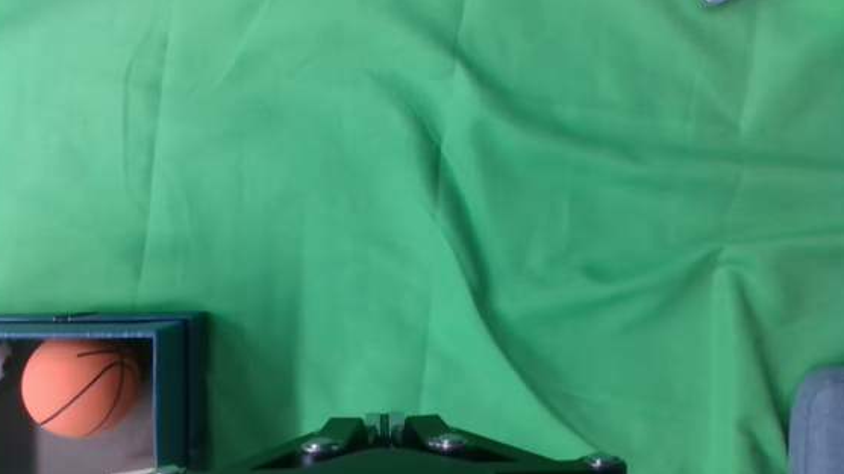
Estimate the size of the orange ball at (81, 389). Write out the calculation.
Physical size ≈ 5.0 cm
Endpoints: (81, 341), (81, 438)
Size in pixels = 438 - 341 = 97 px
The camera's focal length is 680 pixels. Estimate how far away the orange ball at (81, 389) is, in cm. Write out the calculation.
Depth = focal length · physical size / size in pixels = 680 · 5.0 / 97 = 35.1 cm
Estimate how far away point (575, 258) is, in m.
0.42
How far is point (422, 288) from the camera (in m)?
0.42
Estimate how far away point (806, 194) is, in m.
0.43
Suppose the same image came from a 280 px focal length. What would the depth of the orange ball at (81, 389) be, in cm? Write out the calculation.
Depth = focal length · physical size / size in pixels = 280 · 5.0 / 97 = 14.4 cm
